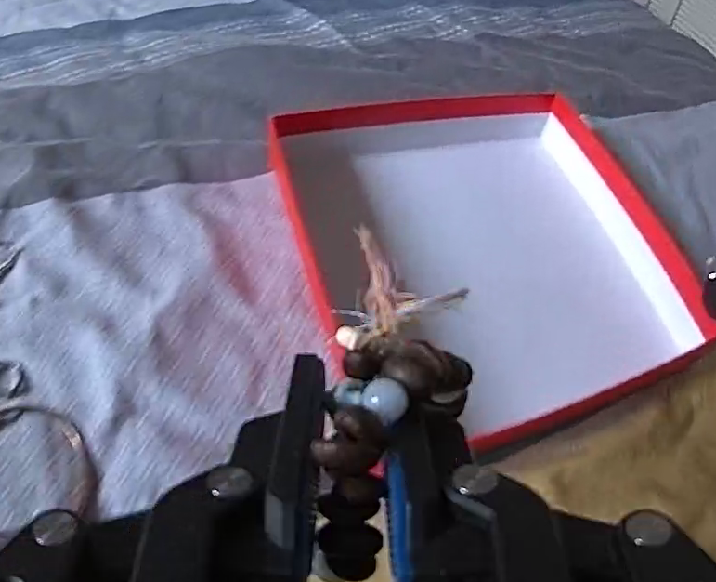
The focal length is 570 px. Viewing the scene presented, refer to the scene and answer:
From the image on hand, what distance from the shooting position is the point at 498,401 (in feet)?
0.891

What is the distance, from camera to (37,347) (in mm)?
248

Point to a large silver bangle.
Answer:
[19,470]

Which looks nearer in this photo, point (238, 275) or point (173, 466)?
point (173, 466)

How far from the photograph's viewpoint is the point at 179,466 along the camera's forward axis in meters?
0.230

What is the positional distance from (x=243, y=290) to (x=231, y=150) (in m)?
0.112

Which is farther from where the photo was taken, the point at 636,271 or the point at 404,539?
the point at 636,271

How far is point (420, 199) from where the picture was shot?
1.120 ft

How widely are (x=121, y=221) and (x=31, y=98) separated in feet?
0.540

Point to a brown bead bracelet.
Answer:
[408,382]

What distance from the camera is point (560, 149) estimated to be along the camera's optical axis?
1.219ft

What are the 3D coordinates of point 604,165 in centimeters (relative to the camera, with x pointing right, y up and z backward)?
(15.8, 7.6, -33.4)

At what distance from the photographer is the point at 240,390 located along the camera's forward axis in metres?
0.258

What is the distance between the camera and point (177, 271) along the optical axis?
0.942ft

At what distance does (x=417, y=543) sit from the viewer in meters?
0.071

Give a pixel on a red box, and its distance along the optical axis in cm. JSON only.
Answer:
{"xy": [640, 229], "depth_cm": 31.6}

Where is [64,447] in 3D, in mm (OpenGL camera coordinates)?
(-129, -73, -223)

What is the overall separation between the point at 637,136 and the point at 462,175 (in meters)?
0.184

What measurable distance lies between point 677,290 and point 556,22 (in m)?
0.398
